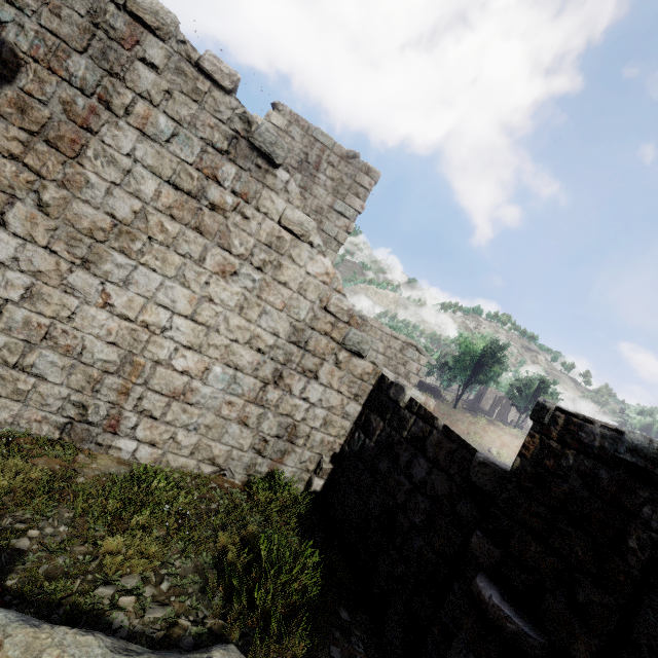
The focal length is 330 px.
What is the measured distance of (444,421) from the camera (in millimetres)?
44000

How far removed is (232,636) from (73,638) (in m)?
1.71

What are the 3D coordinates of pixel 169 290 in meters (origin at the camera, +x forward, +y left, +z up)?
(5.78, 2.81, 0.68)

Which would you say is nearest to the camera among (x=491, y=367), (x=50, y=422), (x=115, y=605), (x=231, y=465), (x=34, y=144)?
(x=115, y=605)

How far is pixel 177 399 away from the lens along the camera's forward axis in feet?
19.9

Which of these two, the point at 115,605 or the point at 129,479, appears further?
the point at 129,479

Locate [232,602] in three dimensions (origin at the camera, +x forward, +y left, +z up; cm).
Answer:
(383, 112, -319)

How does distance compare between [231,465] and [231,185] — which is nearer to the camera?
[231,185]

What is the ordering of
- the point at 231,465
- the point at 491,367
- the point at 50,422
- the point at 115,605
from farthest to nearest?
the point at 491,367, the point at 231,465, the point at 50,422, the point at 115,605

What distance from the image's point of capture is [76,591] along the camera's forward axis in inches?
134

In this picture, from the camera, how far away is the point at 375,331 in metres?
13.4

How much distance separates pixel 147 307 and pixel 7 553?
353cm

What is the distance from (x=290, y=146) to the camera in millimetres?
10984

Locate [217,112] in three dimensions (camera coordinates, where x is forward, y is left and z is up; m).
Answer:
(5.71, 1.94, 3.76)

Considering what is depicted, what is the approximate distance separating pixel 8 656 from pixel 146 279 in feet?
15.3

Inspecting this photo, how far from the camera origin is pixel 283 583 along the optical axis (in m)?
4.22

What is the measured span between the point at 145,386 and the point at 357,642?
4999 millimetres

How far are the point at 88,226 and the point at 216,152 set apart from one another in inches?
95.3

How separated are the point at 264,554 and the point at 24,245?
5843mm

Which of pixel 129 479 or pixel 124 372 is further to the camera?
pixel 124 372

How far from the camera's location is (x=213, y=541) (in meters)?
4.90

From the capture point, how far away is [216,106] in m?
5.70

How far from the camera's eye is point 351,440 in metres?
7.42
